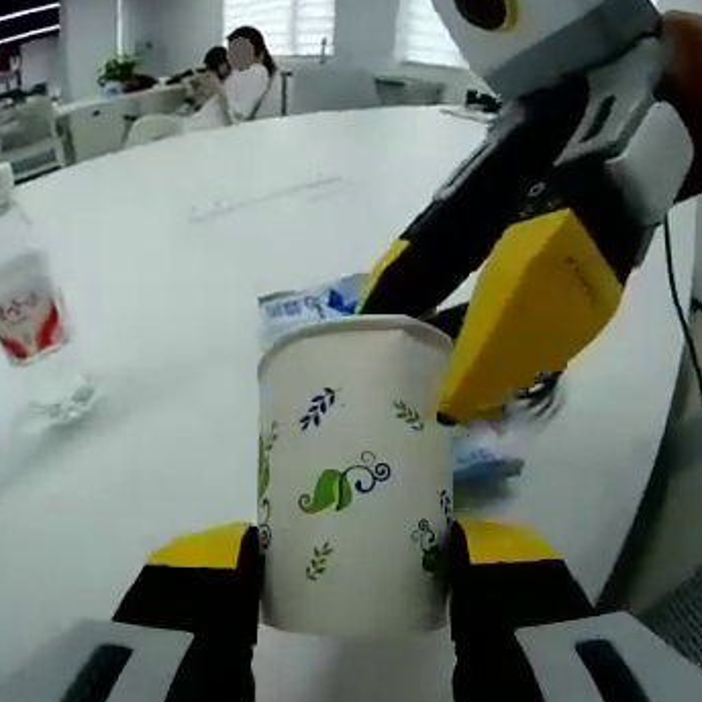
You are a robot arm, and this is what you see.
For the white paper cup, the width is 5.2 cm.
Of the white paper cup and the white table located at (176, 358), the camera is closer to the white paper cup.
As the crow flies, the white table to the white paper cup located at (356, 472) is 26.0 cm.
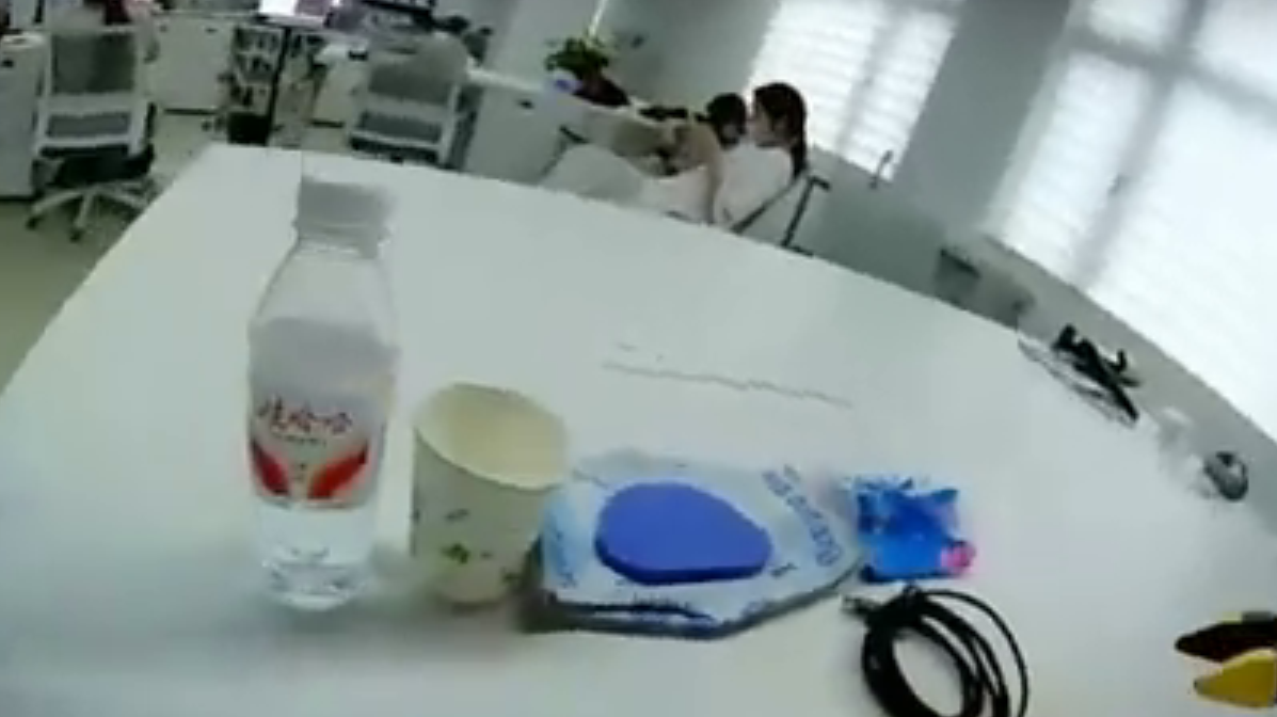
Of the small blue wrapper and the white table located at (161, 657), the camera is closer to the white table.
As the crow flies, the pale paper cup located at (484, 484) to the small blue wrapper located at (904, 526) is 34.5 cm.
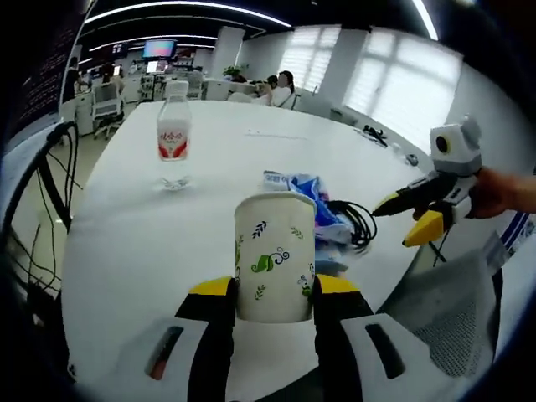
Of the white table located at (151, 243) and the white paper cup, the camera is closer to the white paper cup.
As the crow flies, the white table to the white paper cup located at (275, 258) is 18.6 cm.
